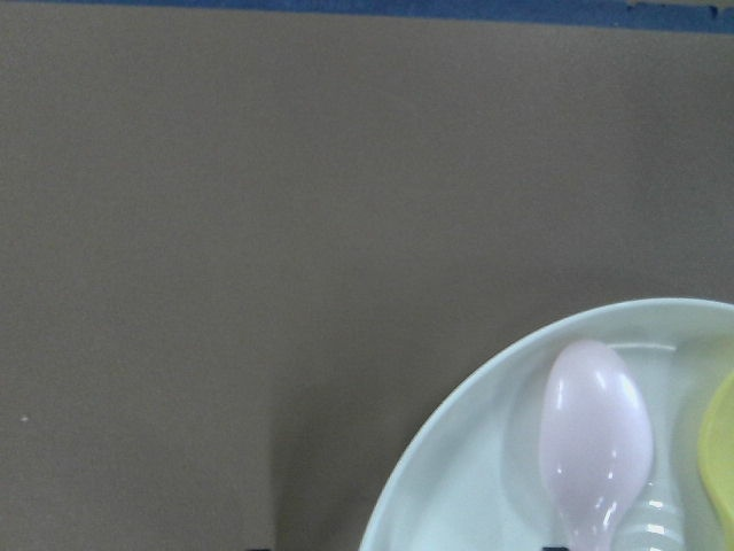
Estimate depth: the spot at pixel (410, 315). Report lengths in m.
0.162 m.
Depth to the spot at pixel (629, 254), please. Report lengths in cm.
17.1 cm.
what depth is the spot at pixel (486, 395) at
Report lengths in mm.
160 mm.
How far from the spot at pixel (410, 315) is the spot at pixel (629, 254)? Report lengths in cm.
7.4 cm.
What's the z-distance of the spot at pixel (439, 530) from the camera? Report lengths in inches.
6.2 in.
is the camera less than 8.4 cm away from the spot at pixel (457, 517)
No.
